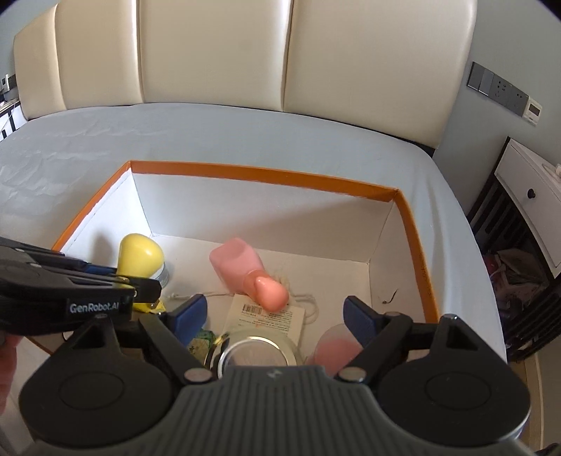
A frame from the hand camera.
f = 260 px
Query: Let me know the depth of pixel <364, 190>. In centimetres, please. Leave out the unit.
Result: 24.4
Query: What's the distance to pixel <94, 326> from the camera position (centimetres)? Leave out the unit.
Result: 7.1
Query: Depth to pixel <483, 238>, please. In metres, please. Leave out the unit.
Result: 0.849
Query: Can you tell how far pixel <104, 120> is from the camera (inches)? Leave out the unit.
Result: 25.2
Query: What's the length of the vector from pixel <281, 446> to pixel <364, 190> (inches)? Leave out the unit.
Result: 9.4
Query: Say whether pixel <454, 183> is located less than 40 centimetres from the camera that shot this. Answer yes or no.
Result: No.
